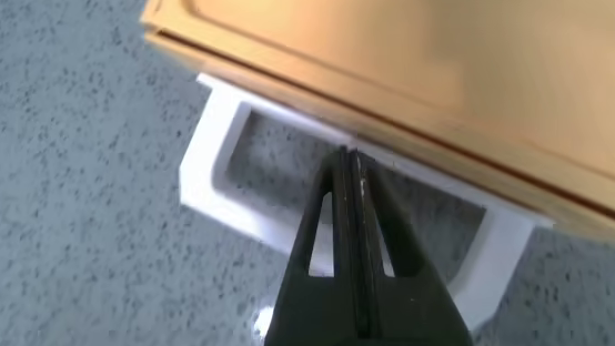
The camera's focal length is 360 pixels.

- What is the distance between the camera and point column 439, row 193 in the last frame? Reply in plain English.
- The estimated depth of point column 439, row 193 in the last frame from the camera is 18.6 centimetres.
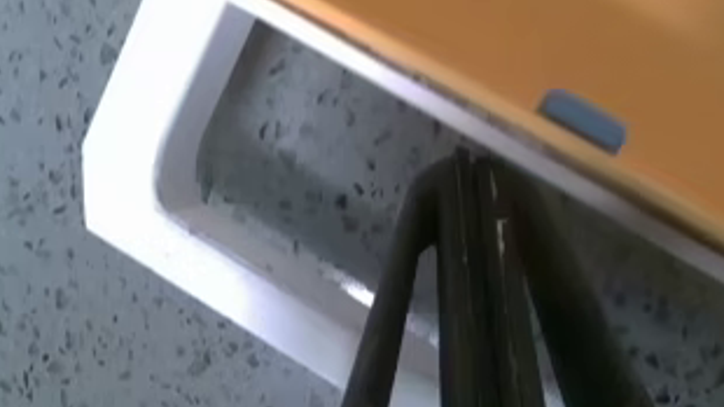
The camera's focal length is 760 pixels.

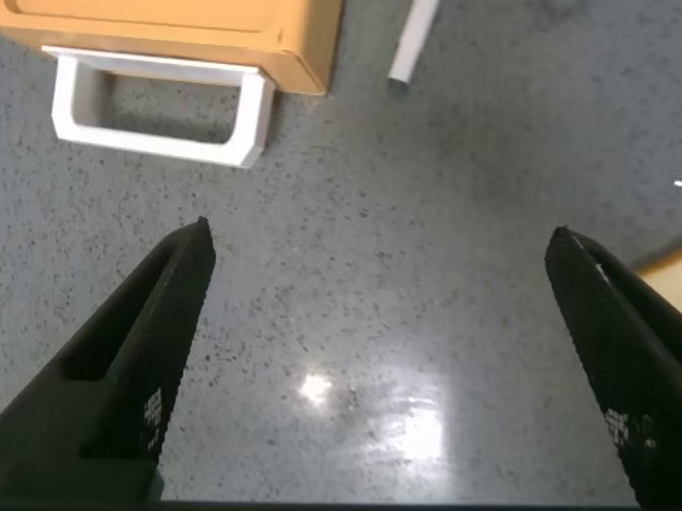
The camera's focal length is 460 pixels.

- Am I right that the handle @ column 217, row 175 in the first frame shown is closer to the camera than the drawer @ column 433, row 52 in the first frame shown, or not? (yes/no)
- no
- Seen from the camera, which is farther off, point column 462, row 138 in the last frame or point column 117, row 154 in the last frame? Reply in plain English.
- For point column 462, row 138 in the last frame versus point column 117, row 154 in the last frame, the deeper object is point column 117, row 154 in the last frame.
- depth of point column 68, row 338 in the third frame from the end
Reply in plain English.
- From where the picture was taken, point column 68, row 338 in the third frame from the end is about 21.5 centimetres away.
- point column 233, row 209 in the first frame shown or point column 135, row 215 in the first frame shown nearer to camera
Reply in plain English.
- Of point column 233, row 209 in the first frame shown and point column 135, row 215 in the first frame shown, nearest the camera position is point column 233, row 209 in the first frame shown.
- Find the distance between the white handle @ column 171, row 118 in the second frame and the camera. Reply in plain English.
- The scene depth at the white handle @ column 171, row 118 in the second frame is 14.0 centimetres.
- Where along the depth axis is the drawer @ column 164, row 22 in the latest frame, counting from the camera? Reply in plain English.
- The distance between the lens and the drawer @ column 164, row 22 in the latest frame is 25.4 centimetres.
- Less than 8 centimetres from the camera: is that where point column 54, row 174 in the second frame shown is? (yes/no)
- no
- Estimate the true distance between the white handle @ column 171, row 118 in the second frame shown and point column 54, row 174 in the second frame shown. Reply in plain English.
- Between the white handle @ column 171, row 118 in the second frame shown and point column 54, row 174 in the second frame shown, the distance is 6.4 centimetres.
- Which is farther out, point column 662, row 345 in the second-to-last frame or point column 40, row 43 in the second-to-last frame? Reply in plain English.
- Of point column 662, row 345 in the second-to-last frame and point column 40, row 43 in the second-to-last frame, the more distant from the viewpoint is point column 40, row 43 in the second-to-last frame.
